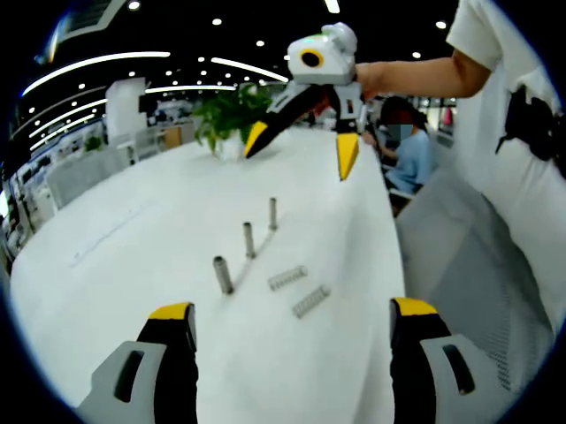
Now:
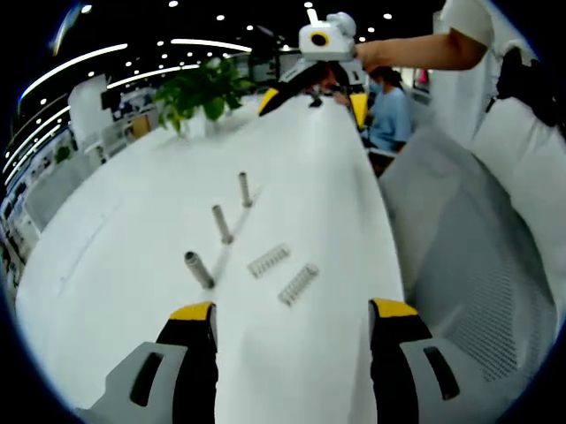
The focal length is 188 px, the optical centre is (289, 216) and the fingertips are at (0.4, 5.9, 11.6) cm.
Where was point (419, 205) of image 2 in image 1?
[429, 243]
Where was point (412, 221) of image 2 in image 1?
[422, 258]
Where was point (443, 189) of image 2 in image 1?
[453, 229]
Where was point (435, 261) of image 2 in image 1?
[441, 298]
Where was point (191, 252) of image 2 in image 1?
[220, 257]
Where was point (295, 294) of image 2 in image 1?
[307, 310]
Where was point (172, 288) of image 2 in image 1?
[191, 288]
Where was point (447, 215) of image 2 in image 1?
[454, 253]
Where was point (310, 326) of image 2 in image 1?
[317, 339]
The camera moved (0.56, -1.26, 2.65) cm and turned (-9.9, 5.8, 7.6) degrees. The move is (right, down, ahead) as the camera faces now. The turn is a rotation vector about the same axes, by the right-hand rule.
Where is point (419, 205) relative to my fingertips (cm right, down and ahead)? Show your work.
In image 1: (429, 243)
Lens distortion: too large to triangulate
Depth by eye: about 24.4 cm
Right of the camera: about 20.5 cm
Down from the camera: about -1.7 cm
From the fingertips = (right, down, depth) - fingertips = (20.5, -1.7, 24.4) - (0.4, 5.9, 11.6) = (20.1, -7.6, 12.8) cm
Is that point where the fingertips would close? no
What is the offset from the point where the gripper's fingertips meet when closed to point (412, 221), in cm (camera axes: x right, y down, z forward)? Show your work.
In image 1: (422, 258)
Lens distortion: too large to triangulate
Depth by eye: about 24.9 cm
Right of the camera: about 19.3 cm
Down from the camera: about 0.8 cm
From the fingertips = (right, down, depth) - fingertips = (19.3, 0.8, 24.9) - (0.4, 5.9, 11.6) = (18.9, -5.1, 13.3) cm
Is that point where the fingertips would close? no
